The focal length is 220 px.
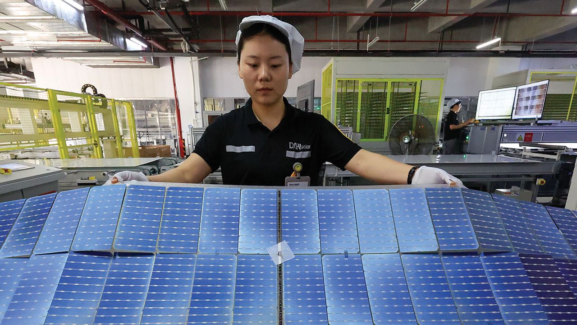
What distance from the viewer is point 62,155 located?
3363mm

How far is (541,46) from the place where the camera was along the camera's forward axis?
6340 mm

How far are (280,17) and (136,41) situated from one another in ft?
11.2

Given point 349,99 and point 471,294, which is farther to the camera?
point 349,99

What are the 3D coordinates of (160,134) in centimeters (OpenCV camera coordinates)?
(-466, -102, 795)

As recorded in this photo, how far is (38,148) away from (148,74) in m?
4.92

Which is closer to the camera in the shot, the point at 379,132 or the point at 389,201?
the point at 389,201

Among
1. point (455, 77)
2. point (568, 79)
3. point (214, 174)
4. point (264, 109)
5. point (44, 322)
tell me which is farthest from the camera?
point (455, 77)

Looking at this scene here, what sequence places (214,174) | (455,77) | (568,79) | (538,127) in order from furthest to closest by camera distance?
(455,77)
(568,79)
(538,127)
(214,174)

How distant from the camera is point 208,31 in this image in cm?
589

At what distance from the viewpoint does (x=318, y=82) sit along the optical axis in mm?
7938

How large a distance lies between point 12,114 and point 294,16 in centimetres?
547

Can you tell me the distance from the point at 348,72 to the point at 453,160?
257cm

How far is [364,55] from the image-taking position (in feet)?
18.1

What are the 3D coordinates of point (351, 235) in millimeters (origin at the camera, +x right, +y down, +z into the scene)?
(217, 252, 754)

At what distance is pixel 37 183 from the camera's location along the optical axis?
1.66 meters

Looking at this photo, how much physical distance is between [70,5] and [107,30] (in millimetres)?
1329

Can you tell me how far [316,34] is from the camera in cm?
536

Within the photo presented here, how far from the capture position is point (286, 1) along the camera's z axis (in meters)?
4.31

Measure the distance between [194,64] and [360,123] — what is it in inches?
235

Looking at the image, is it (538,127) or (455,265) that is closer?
(455,265)

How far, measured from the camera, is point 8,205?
812 millimetres

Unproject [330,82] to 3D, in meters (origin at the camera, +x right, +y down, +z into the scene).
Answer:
(0.95, -1.83, 5.00)
